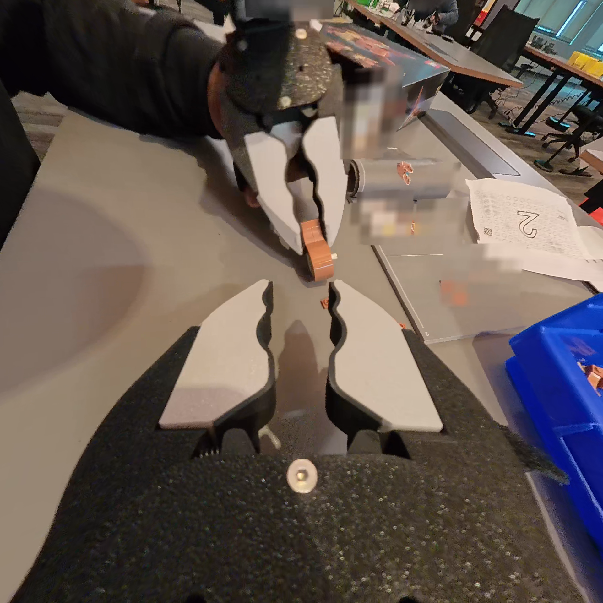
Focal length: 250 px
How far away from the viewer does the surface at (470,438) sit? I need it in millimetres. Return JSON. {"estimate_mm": 60}
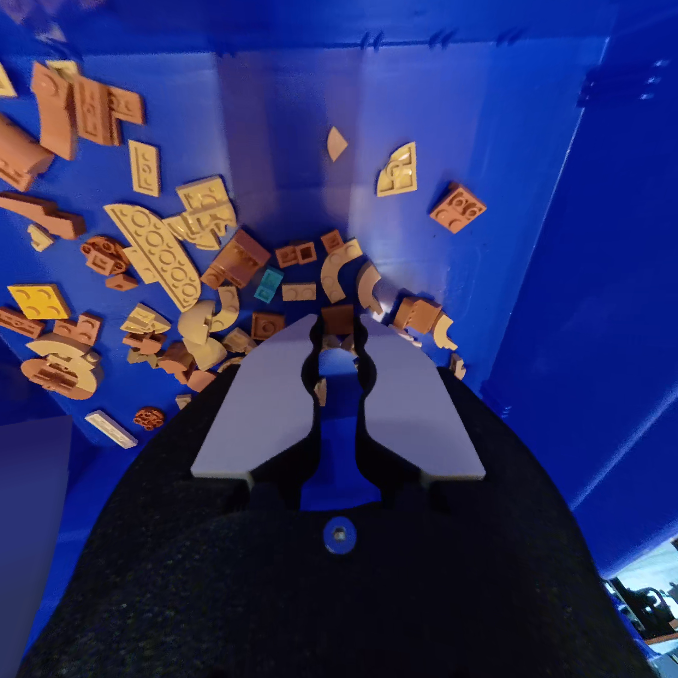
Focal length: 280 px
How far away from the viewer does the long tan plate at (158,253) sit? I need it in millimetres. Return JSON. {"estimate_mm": 119}
